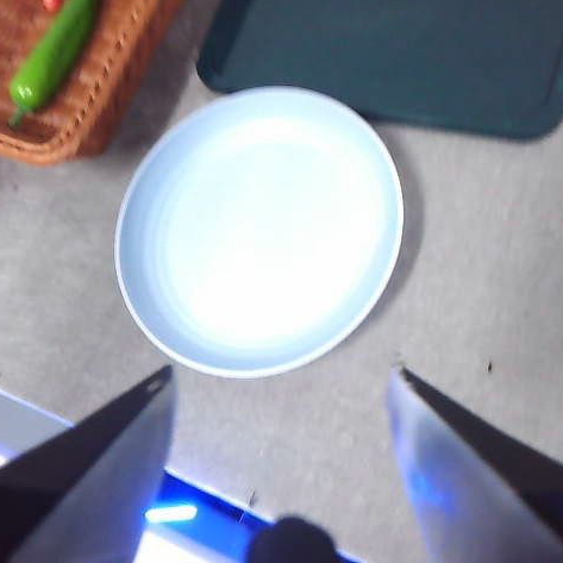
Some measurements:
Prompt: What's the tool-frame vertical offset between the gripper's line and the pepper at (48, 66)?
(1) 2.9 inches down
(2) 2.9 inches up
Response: (2) 2.9 inches up

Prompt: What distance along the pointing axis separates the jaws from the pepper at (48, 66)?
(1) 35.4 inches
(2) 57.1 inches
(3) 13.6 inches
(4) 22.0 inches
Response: (3) 13.6 inches

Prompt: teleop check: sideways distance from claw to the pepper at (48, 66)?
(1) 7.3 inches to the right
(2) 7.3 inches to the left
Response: (2) 7.3 inches to the left

